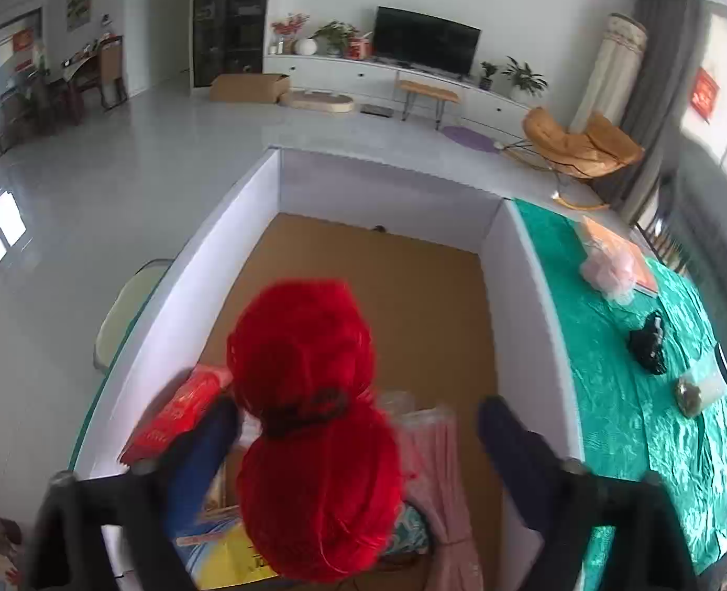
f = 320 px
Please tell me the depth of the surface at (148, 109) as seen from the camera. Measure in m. Its depth is about 2.24m.
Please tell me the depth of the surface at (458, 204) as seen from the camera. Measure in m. Its depth is about 0.39m.
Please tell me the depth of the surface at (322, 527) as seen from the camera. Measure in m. Its depth is about 0.07m.
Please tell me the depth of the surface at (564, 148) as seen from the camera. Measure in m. Its depth is about 1.60m.
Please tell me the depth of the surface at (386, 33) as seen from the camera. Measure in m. Its depth is about 2.05m.
